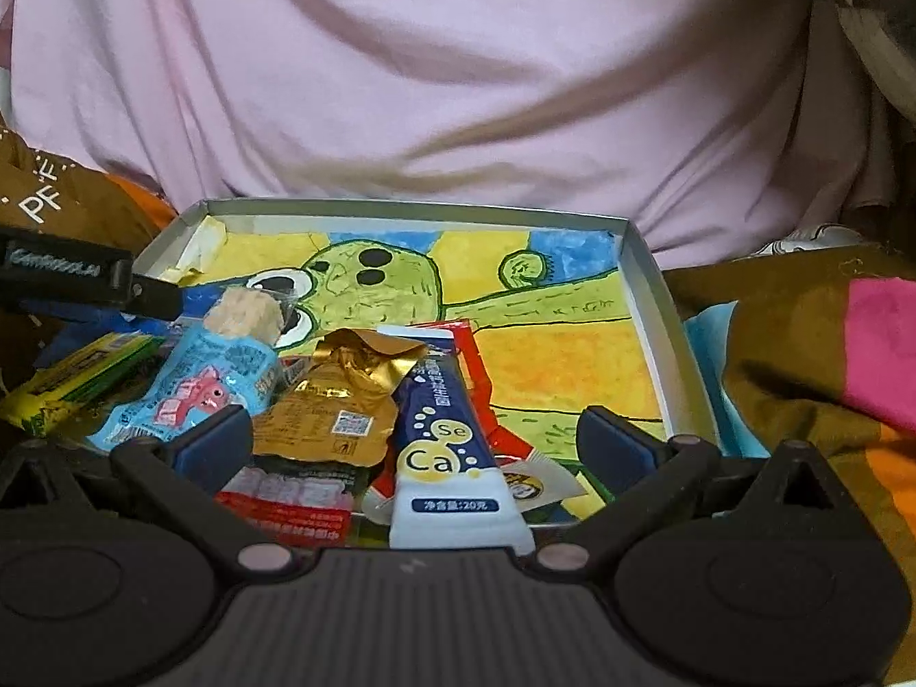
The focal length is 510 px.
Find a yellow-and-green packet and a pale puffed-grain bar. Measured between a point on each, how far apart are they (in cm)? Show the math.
Yellow-and-green packet: at (74, 387), depth ~ 20.6 cm
Pale puffed-grain bar: at (245, 318), depth ~ 27.8 cm
Difference across the image ~ 7.8 cm
Depth difference = 27.8 - 20.6 = 7.2 cm
Total distance = sqrt(difference across the image**2 + depth difference**2) = sqrt(7.8**2 + 7.2**2) = 10.6 cm
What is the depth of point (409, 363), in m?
0.232
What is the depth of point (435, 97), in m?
0.350
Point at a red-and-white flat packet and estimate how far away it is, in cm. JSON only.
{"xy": [287, 502], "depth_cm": 17.1}
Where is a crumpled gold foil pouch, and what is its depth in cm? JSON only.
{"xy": [335, 394], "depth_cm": 20.4}
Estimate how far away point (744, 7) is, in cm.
30.0
